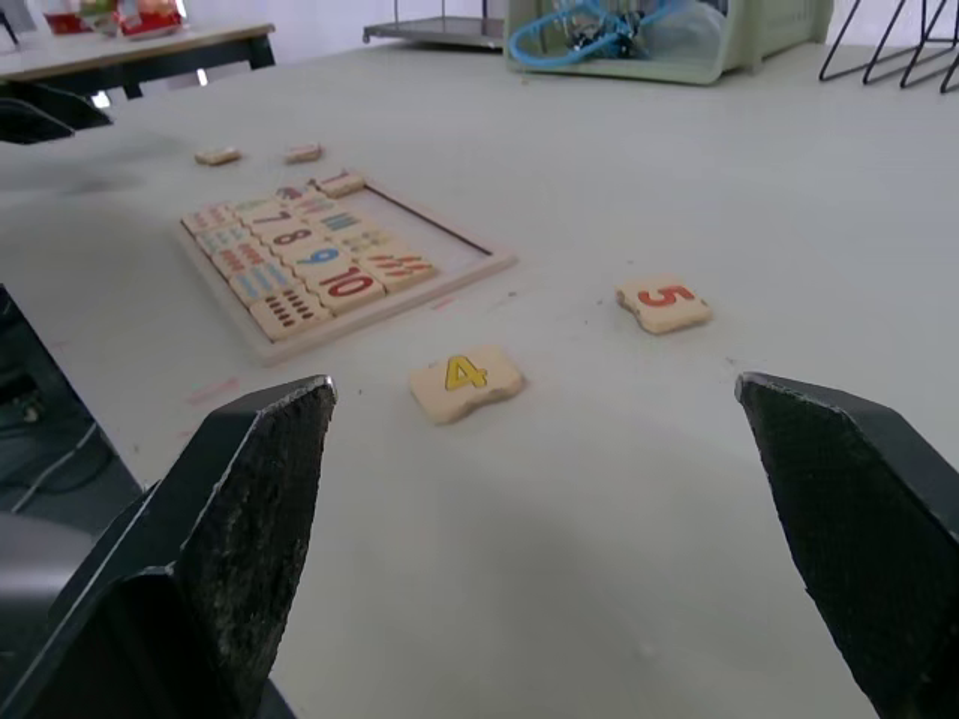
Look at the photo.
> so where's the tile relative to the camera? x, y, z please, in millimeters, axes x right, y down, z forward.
(-1, 8, 208)
